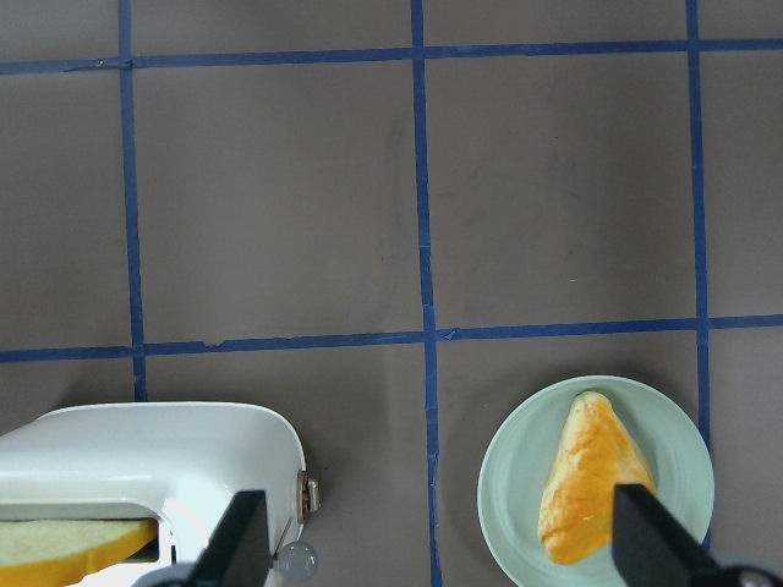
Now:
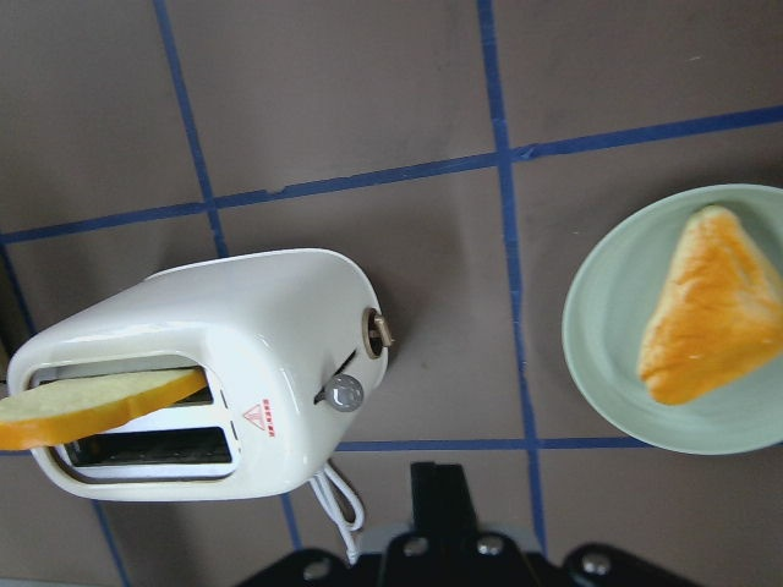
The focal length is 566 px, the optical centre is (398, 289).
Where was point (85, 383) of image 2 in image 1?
[17, 534]
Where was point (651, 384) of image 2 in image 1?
[549, 545]
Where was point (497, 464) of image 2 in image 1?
out of view
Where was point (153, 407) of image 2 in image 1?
[107, 563]
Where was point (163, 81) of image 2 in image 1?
[117, 229]
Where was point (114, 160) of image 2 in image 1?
[37, 296]
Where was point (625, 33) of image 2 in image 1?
[529, 254]
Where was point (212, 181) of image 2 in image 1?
[145, 327]
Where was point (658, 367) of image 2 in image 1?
[557, 528]
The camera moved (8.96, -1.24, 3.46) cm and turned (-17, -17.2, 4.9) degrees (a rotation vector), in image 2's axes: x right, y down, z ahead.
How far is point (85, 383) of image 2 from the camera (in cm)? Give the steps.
Match in image 1: (17, 534)
Lens distortion: small
Corrected for the turn = (17, 534) rotated by (17, 17.2, -4.9) degrees = (257, 352)
Parallax in x = 257 - 85 = 172 px
Pixels from centre = 257 - 398 = -141 px
Depth = (focal length * move right - pixels from centre * move ahead) / parallax = (566 * 8.96 - (-141) * 3.46) / 172 = (5071.36 - (-487.86)) / 172 = 5559.22 / 172 = 32.3 cm
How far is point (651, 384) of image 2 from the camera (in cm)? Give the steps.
Match in image 1: (549, 545)
Lens distortion: small
Corrected for the turn = (549, 545) rotated by (17, 17.2, -4.9) degrees = (747, 360)
Parallax in x = 747 - 651 = 96 px
Pixels from centre = 747 - 398 = 349 px
Depth = (focal length * move right - pixels from centre * move ahead) / parallax = (566 * 8.96 - 349 * 3.46) / 96 = (5071.36 - 1207.54) / 96 = 3863.82 / 96 = 40.2 cm
